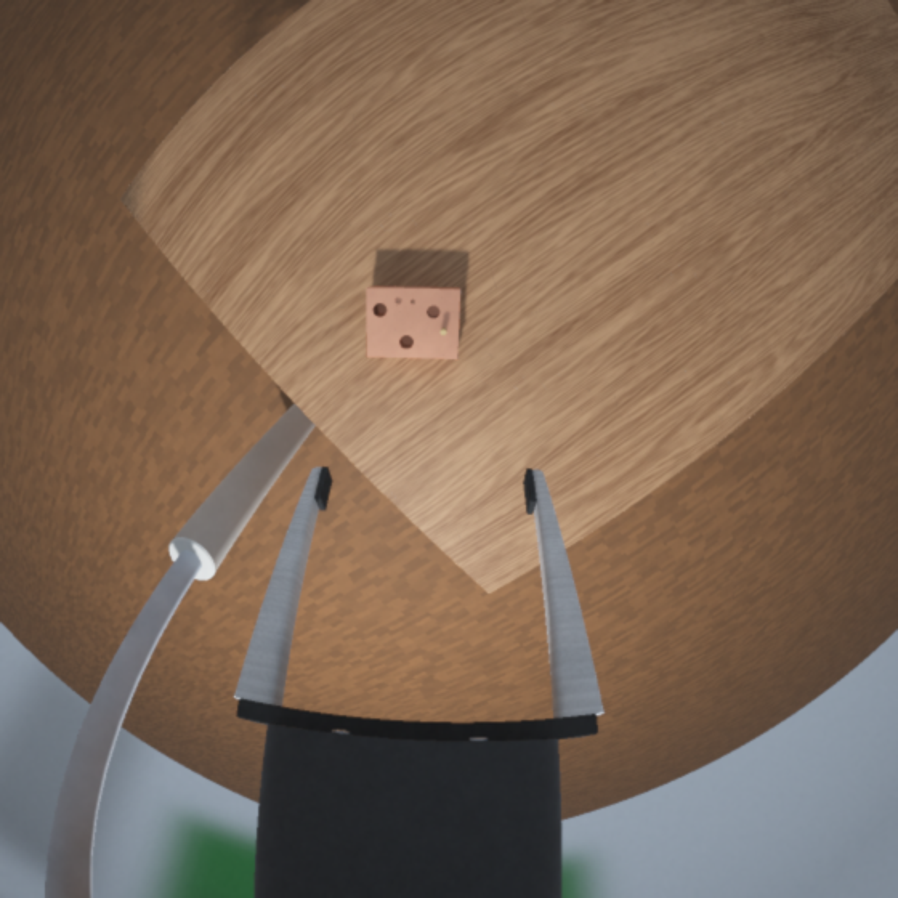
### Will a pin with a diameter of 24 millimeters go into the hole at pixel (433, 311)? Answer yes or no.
No.

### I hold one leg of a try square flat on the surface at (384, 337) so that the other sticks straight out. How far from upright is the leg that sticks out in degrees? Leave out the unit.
0

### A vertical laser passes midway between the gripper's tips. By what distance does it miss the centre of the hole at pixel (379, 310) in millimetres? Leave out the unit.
68

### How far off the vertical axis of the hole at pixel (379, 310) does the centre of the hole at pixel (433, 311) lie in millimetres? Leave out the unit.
54

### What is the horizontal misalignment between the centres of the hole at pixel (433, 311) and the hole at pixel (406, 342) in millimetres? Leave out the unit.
42

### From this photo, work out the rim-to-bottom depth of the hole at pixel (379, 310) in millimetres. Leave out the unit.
27

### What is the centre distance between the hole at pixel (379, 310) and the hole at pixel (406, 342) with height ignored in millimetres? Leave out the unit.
43

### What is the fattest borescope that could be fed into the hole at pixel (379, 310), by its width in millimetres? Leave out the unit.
15

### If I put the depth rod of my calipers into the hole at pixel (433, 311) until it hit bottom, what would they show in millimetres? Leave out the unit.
18

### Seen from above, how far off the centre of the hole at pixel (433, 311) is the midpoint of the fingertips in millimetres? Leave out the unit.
26

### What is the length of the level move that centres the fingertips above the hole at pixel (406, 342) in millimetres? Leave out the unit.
36

